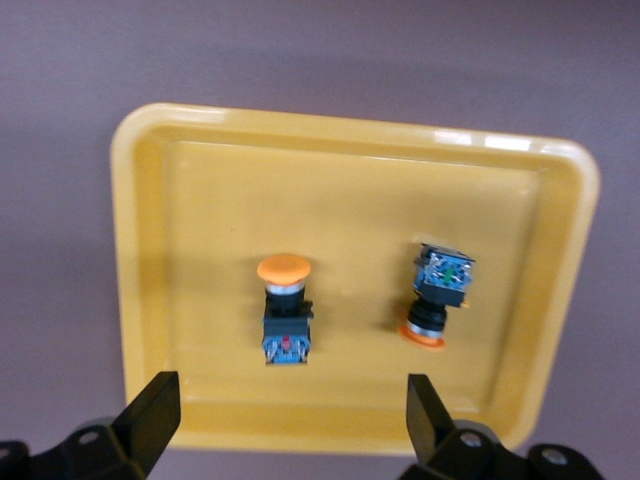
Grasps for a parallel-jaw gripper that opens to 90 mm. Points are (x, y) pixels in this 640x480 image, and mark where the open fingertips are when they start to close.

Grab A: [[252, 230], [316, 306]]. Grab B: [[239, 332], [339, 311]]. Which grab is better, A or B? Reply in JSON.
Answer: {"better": "B", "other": "slips"}

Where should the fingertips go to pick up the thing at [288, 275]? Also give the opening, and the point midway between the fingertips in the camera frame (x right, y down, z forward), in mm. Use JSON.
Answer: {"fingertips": [[252, 306], [327, 304]], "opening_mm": 59, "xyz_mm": [-26, 50, 304]}

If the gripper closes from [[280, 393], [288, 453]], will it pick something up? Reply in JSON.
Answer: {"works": true}

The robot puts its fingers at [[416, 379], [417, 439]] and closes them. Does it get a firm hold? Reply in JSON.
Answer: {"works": false, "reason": "slips"}

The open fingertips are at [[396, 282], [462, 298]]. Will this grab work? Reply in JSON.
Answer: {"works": true}

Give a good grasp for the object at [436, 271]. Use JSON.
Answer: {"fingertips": [[388, 269], [471, 302]]}

